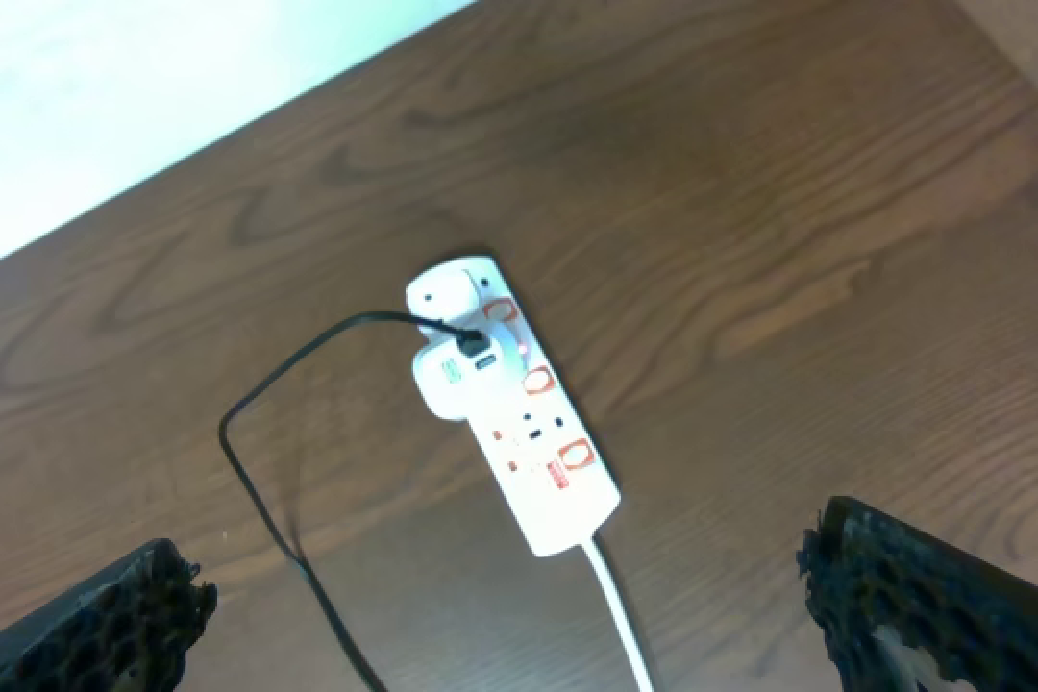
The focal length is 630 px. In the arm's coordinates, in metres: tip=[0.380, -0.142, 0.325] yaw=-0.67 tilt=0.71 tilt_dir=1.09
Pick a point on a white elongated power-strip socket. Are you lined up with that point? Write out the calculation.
White elongated power-strip socket: pixel (494, 387)
Going straight down, the gripper lands at: (560, 530)
Offset right in the picture ≈ -0.037 m
Offset up in the picture ≈ 0.085 m
Picture right, in the arm's axes = (cos(yaw), sin(yaw)) = (cos(-0.67), sin(-0.67)) = (0.784, -0.621)
Picture up, in the arm's axes = (-sin(yaw), cos(yaw)) = (0.621, 0.784)
Move = offset right · picture right + offset up · picture up = -0.037 · (0.784, -0.621) + 0.085 · (0.621, 0.784) = (0.024, 0.090) m
Target = tip + move = (0.380, -0.142) + (0.024, 0.090) = (0.404, -0.052) m
Length of the move = √(0.024² + 0.090²) = 0.093 m
Lined up (within 0.02 m)? 0.093 ≥ 0.02, so no
